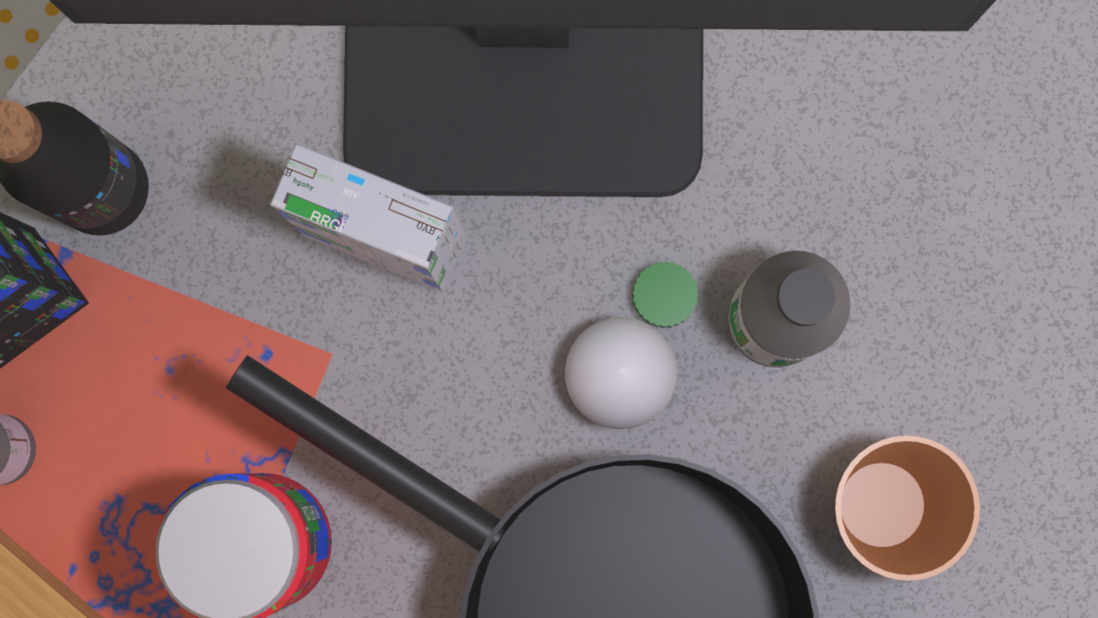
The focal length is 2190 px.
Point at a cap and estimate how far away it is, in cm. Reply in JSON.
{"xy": [665, 294], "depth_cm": 132.4}
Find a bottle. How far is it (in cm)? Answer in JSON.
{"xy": [69, 167], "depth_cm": 118.4}
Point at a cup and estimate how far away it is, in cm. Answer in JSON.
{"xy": [907, 507], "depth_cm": 132.6}
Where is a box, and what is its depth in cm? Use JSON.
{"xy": [370, 217], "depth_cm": 117.9}
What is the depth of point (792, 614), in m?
1.30
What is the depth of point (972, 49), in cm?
135.0
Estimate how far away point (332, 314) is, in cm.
134.1
